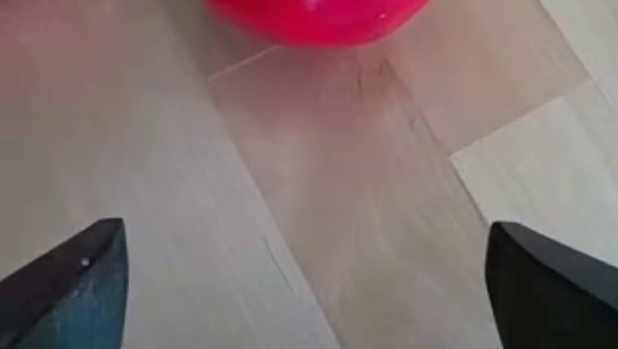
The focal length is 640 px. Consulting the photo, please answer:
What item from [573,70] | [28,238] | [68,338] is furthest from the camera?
[573,70]

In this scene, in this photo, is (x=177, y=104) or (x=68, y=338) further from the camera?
(x=177, y=104)

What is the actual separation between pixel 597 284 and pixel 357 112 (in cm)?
9.3

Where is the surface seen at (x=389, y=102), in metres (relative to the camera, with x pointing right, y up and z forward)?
(0.021, 0.019, 0.174)

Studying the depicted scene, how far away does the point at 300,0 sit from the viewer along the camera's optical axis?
14.0 centimetres

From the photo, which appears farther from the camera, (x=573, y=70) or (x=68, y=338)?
(x=573, y=70)

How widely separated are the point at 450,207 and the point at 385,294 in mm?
28

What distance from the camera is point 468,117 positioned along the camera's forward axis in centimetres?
17.5

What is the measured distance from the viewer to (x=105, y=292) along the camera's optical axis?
0.288 feet

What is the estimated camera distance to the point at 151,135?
166 mm

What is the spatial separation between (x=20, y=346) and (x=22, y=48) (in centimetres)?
12.8

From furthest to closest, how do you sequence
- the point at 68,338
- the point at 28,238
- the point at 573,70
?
1. the point at 573,70
2. the point at 28,238
3. the point at 68,338

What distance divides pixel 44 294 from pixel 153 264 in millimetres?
85

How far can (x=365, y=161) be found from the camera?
16.9 cm

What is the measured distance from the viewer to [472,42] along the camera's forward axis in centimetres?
18.0

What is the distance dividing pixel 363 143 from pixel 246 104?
3.2 centimetres

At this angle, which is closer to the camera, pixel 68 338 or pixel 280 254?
pixel 68 338

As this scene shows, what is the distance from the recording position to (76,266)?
3.24 inches

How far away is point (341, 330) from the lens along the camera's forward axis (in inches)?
6.25

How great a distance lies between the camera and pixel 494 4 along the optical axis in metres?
0.184

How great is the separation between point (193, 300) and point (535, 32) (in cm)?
11.7

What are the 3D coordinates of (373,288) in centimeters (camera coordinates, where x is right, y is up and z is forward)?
(1.5, -2.8, 16.2)

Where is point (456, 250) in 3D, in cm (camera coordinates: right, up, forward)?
(3.6, -1.9, 16.6)
